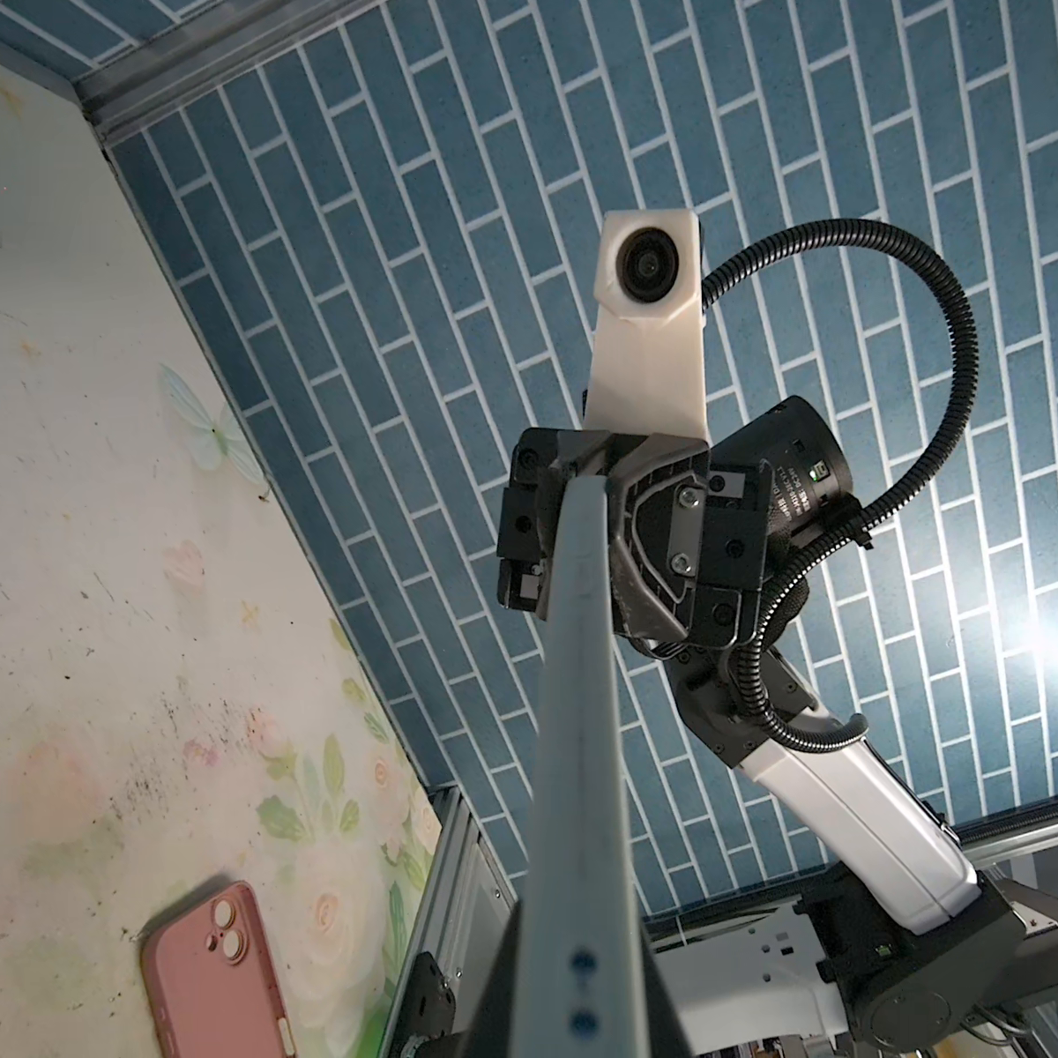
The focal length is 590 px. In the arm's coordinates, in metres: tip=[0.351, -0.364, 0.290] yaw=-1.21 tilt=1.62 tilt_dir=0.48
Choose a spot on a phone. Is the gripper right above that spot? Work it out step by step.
Phone: at (216, 1004)
Going straight down, the gripper lands: left of the image
Error right in the image ≈ 0.152 m
Error up in the image ≈ 0.171 m
Image right, in the arm's axes = (cos(yaw), sin(yaw)) = (cos(-1.21), sin(-1.21)) = (0.353, -0.936)
Image up, in the arm's axes = (-sin(yaw), cos(yaw)) = (0.936, 0.353)
Move = error right × image right + error up × image up = 0.152 × (0.353, -0.936) + 0.171 × (0.936, 0.353) = (0.214, -0.082) m
Goal = tip + move = (0.351, -0.364) + (0.214, -0.082) = (0.565, -0.446) m
Distance to move = √(0.214² + (-0.082)²) = 0.229 m
Lined up (within 0.02 m)? 0.229 ≥ 0.02, so no
